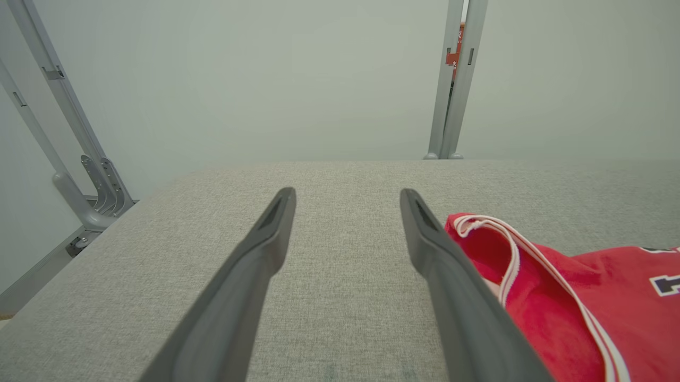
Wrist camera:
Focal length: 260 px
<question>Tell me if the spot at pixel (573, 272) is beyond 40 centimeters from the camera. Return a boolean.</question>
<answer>False</answer>
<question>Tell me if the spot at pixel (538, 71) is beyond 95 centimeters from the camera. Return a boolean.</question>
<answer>False</answer>
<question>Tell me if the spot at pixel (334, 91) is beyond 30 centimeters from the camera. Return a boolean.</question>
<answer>True</answer>
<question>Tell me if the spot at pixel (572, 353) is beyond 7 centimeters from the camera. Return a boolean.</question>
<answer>True</answer>
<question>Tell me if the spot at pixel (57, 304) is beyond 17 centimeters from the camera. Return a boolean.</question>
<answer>True</answer>
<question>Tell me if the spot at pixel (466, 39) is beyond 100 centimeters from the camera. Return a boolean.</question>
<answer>False</answer>
